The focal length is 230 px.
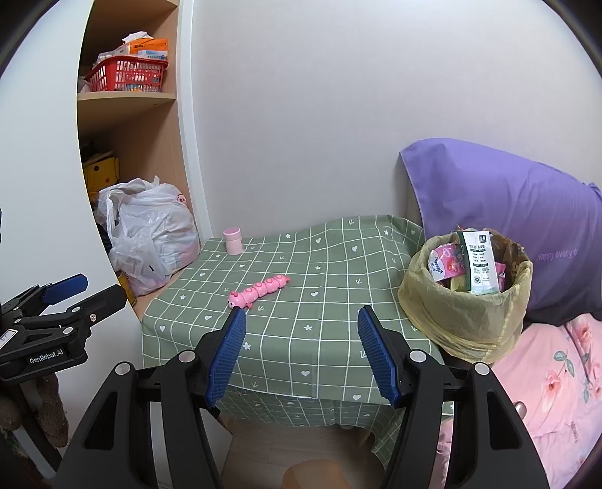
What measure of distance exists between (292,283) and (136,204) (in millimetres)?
438

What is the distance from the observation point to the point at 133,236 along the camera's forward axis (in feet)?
1.38

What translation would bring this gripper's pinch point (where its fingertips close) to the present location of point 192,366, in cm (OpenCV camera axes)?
(-3.9, 0.4, -6.0)

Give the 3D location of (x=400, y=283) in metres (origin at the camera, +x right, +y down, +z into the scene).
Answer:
(0.211, 0.064, 0.460)

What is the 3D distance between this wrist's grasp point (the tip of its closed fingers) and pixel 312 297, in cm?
33.5

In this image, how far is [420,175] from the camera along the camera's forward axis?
0.51m

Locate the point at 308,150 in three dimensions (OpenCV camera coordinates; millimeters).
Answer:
(21, -271, 576)

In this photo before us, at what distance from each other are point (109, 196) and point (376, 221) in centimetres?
66.3

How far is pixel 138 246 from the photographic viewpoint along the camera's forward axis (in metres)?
0.41

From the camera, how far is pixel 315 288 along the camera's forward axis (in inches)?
19.02

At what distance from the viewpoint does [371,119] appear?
1.668 ft

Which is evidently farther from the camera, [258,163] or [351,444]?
[351,444]

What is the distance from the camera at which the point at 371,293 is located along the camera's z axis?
453 mm

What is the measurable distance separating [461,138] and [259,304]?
0.68 meters

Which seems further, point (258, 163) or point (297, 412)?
point (258, 163)

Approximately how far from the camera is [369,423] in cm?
49.5

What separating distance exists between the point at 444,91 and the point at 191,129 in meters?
0.73

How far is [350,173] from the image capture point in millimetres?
590

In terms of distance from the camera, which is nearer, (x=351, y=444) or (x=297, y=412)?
(x=297, y=412)

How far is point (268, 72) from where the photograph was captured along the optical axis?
477mm

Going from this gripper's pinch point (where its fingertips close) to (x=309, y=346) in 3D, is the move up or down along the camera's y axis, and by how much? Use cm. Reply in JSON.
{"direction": "down", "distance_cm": 11.2}

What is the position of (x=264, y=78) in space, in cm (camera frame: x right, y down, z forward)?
(-9.6, -46.5, 48.6)

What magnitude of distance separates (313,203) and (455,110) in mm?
505

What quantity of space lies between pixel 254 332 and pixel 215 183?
48.0 cm

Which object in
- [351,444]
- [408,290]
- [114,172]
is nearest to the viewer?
[408,290]

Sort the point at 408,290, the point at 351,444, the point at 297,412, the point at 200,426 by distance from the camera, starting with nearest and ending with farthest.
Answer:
the point at 200,426, the point at 408,290, the point at 297,412, the point at 351,444

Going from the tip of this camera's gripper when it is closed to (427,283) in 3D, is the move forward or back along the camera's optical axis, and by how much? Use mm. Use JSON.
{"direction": "forward", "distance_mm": 188}
